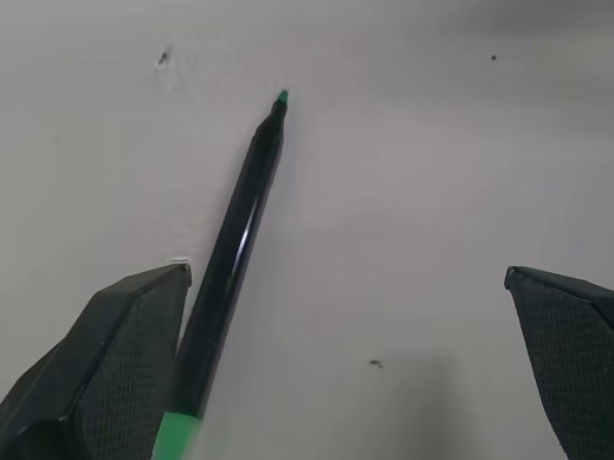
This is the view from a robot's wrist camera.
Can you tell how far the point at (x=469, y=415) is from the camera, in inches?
About 4.1 inches.
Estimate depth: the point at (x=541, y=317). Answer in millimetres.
About 88 millimetres.
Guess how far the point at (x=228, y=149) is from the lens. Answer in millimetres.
About 148 millimetres.
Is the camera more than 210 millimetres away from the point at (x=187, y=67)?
No.
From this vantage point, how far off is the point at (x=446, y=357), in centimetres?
About 11.2 centimetres.
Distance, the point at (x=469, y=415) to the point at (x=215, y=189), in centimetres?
About 9.2 centimetres.
